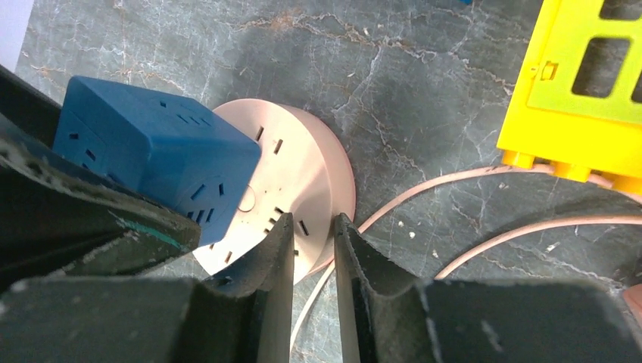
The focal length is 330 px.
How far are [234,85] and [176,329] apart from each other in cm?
19.0

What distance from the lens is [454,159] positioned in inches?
5.77

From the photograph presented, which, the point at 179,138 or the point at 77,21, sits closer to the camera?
the point at 179,138

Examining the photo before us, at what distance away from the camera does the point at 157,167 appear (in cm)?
11.2

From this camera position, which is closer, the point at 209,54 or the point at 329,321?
the point at 329,321

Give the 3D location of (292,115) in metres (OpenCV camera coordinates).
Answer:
(-0.012, -0.031, 0.150)

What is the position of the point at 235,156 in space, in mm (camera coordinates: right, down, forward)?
(-37, -11, 143)

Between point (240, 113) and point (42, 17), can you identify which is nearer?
point (240, 113)

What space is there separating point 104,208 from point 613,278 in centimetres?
17.8

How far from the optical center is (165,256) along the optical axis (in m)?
0.126

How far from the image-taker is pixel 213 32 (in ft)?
0.683

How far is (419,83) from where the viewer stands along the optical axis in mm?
152

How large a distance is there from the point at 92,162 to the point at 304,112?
0.096 m

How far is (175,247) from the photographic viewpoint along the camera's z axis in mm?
127

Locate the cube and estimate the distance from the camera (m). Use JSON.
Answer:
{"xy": [151, 151], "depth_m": 0.108}

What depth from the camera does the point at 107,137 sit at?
118 millimetres

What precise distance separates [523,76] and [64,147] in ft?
0.566

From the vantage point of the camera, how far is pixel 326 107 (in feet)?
0.571
